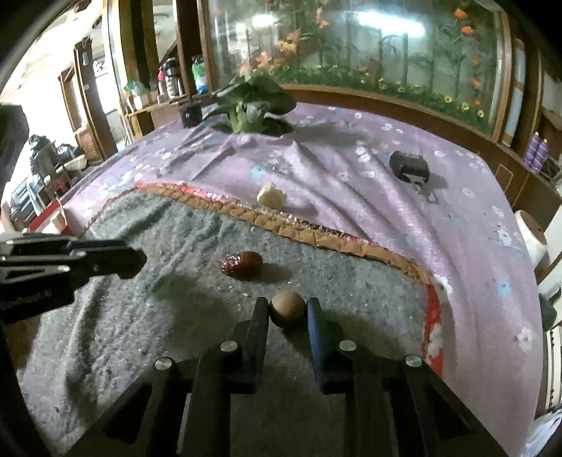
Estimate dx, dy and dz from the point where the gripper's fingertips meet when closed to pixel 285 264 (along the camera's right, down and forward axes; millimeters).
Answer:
(1, -26, 28)

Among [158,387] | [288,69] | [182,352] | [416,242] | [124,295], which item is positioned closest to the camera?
[158,387]

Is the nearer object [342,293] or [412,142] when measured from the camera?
[342,293]

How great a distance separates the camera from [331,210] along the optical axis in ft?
0.629

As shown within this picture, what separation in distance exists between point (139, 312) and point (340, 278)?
153mm

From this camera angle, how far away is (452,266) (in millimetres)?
148

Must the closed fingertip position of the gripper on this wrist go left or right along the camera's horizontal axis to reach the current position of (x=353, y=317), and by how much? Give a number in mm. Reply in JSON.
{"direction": "right", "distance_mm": 43}

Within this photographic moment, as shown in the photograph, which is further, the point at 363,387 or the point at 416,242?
the point at 416,242

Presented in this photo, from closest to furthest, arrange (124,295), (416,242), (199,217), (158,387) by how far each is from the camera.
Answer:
(158,387), (124,295), (416,242), (199,217)

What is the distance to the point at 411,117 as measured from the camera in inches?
32.82

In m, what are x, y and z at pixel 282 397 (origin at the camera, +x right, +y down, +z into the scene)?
(0.000, 0.081, 0.100)

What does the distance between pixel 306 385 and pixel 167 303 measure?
0.111 meters

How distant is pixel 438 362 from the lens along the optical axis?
9.6cm

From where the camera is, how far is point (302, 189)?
214 mm

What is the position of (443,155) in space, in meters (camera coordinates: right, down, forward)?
(0.308, -0.181, 0.302)

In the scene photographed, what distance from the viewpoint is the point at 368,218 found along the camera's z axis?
7.36 inches

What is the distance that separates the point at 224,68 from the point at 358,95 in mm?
913

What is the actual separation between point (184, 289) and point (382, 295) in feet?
0.464

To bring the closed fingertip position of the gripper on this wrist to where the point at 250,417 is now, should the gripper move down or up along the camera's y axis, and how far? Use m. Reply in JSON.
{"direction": "down", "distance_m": 0.056}

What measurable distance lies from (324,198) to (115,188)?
349 millimetres

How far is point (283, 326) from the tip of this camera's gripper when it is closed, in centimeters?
1.6

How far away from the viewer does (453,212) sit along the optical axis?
0.196m

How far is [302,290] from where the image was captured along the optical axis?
14.4 cm

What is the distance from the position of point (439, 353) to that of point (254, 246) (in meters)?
0.156

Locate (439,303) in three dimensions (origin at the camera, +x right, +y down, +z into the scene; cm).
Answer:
(10.9, 3.8, 11.9)

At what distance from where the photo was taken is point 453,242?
6.57 inches

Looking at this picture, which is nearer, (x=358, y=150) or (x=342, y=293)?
(x=342, y=293)
